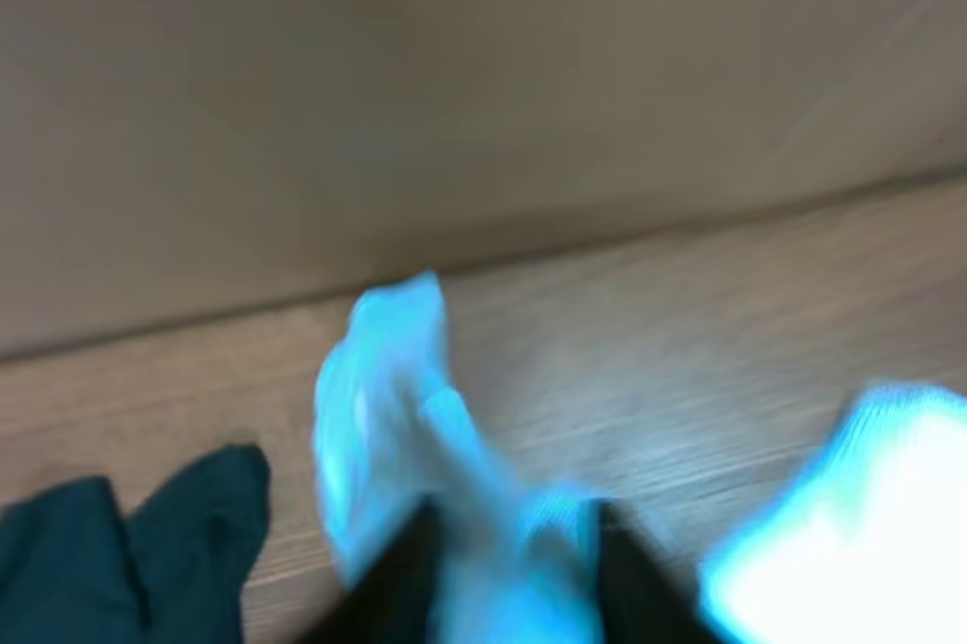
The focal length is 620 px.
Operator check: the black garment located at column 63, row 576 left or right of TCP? Left
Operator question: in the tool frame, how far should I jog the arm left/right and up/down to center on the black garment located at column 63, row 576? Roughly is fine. Left 25 centimeters, then down 21 centimeters
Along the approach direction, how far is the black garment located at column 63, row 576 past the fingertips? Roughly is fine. 17 centimeters
